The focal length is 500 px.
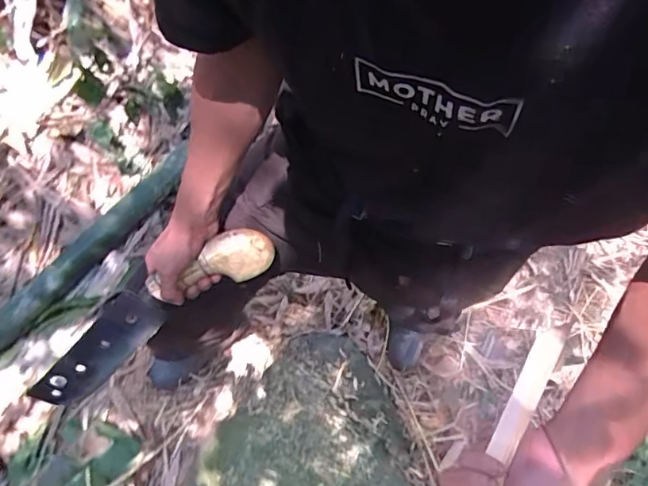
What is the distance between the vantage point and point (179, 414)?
1.14m

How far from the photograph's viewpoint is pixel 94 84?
1.04m

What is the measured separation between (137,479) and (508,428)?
3.024 feet

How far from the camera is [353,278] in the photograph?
62.6 cm

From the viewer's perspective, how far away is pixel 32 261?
1238 millimetres

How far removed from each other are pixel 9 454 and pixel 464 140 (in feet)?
3.73

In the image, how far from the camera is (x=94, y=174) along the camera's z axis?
1298 mm

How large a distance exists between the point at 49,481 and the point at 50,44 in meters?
1.09

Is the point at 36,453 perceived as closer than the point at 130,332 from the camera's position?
No

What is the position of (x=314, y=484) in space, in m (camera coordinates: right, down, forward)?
(-0.018, 0.467, 0.966)

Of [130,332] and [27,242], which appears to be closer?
[130,332]

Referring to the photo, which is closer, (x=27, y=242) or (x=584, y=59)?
(x=584, y=59)

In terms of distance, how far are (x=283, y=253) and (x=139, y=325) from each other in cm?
21.2

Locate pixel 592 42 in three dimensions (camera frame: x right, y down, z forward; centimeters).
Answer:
(11.3, -8.5, 21.1)

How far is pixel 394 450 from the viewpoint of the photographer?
3.630 feet

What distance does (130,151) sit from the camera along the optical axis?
1358 millimetres

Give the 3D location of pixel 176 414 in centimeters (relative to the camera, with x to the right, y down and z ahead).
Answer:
(-33.6, 39.0, 114.0)

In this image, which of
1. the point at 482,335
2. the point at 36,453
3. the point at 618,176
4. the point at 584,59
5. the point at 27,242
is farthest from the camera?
the point at 482,335

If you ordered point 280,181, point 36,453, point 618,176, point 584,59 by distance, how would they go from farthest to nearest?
point 36,453 → point 280,181 → point 618,176 → point 584,59

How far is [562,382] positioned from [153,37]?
5.014 ft

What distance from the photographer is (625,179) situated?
278mm

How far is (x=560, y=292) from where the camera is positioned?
1559 millimetres

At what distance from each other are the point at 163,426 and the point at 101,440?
32.4 centimetres
